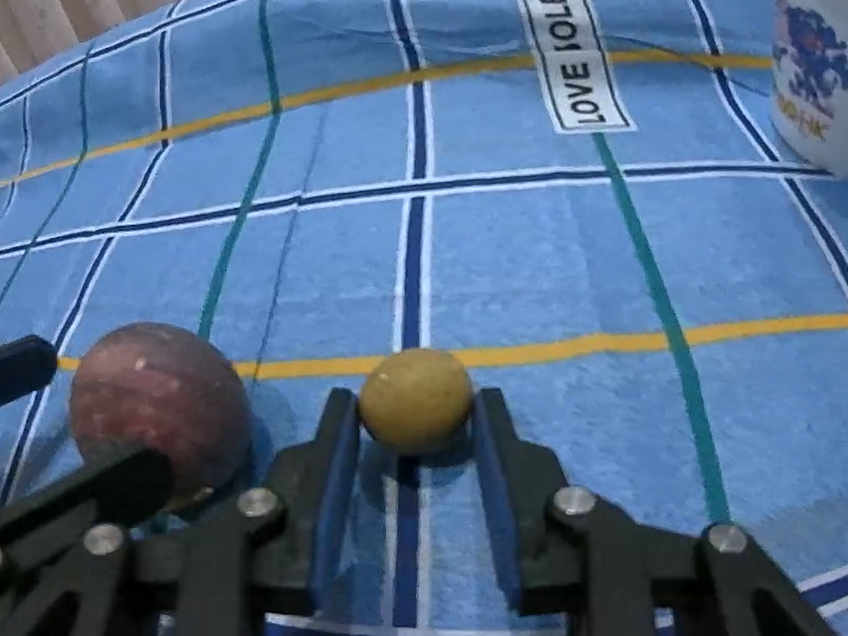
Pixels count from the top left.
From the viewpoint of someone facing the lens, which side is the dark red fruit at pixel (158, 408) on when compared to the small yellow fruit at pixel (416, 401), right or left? right
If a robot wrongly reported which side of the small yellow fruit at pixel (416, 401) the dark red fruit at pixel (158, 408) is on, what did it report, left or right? right
